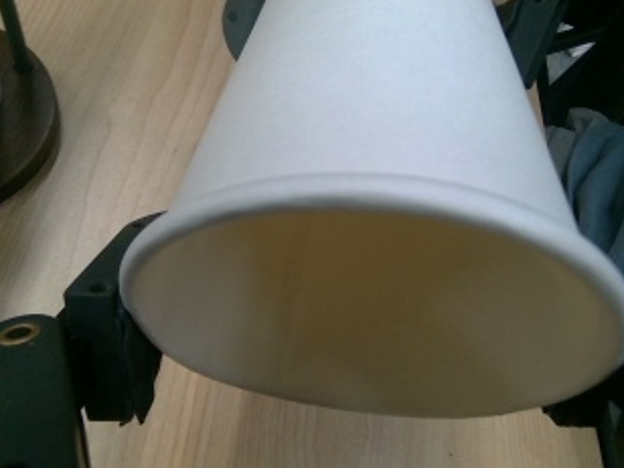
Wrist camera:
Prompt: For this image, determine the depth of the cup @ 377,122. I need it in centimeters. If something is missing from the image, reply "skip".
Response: I'd say 5.1 centimetres.

